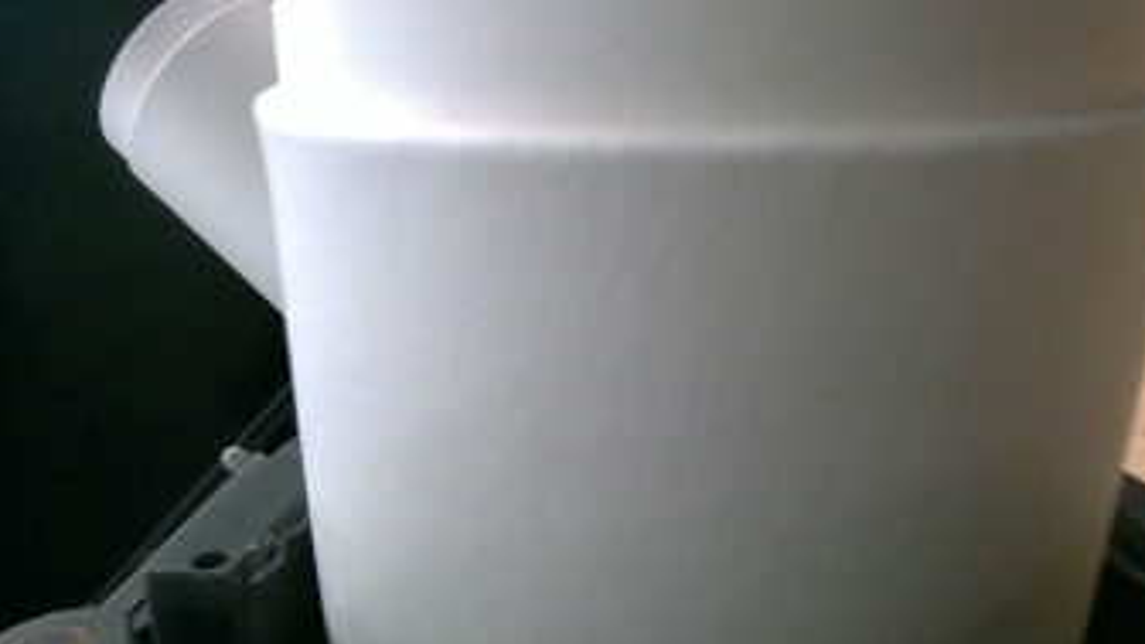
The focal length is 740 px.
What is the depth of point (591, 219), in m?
0.04
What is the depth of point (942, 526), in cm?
5.0
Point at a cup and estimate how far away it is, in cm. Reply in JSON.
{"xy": [707, 478], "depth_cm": 4.7}
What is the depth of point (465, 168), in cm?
4.3
